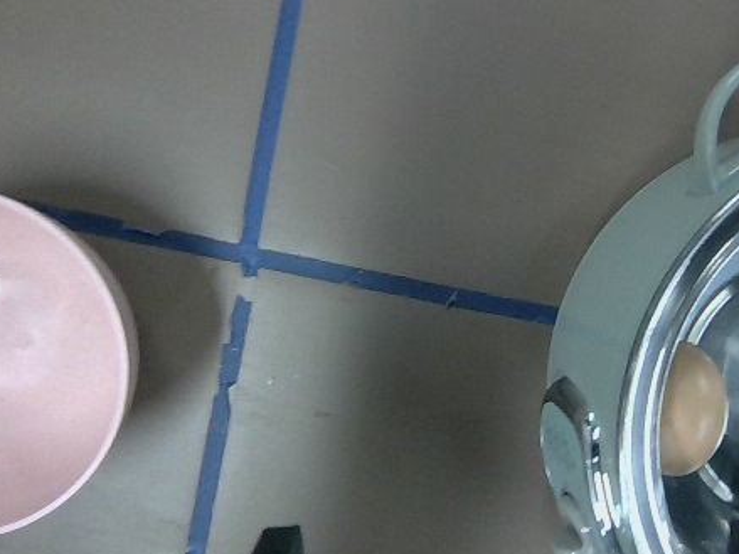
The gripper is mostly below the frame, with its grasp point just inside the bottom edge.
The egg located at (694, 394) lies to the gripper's right.
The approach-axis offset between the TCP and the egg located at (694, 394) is 17.7 cm.
